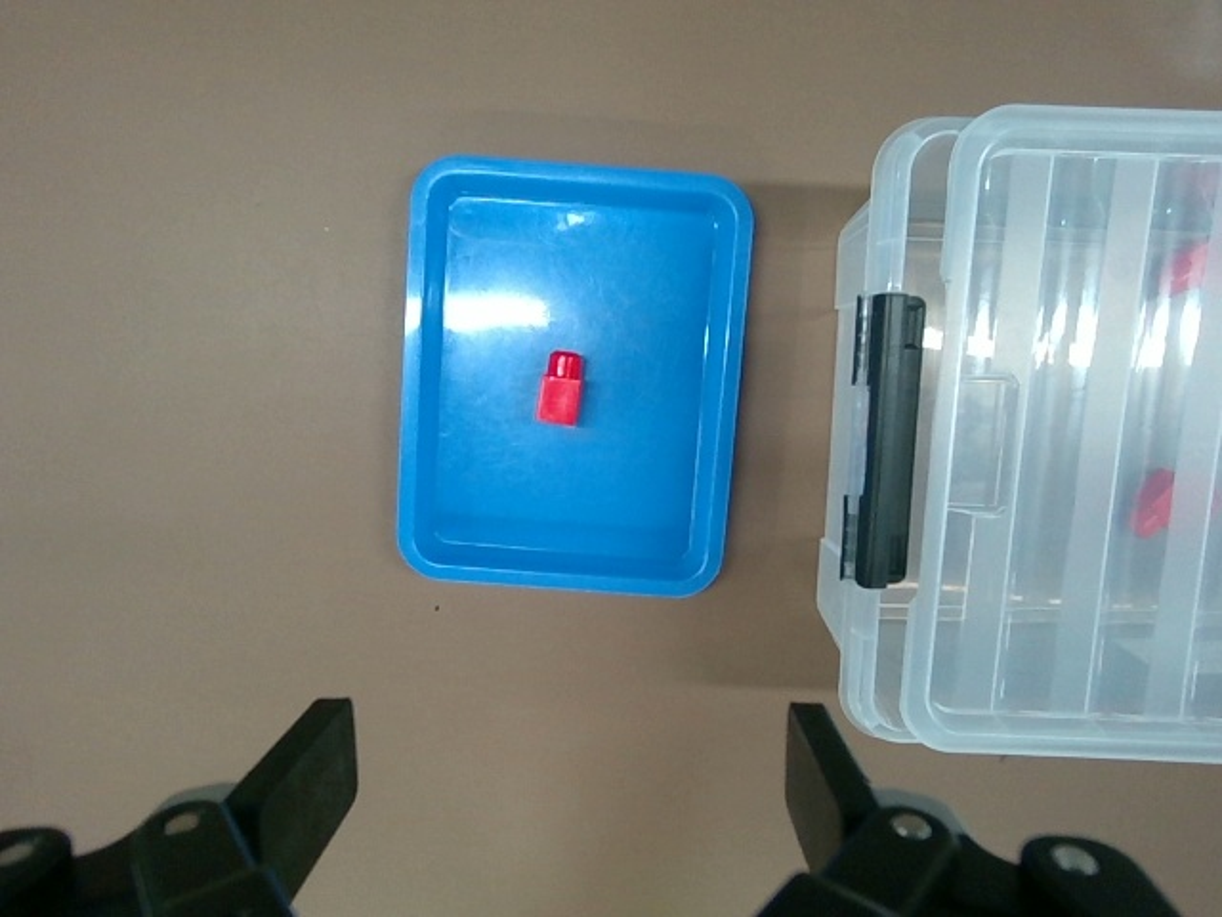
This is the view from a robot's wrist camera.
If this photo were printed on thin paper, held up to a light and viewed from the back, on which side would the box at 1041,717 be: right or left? left
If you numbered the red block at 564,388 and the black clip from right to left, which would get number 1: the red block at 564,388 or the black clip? the black clip
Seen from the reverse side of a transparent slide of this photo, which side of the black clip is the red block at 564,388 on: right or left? right
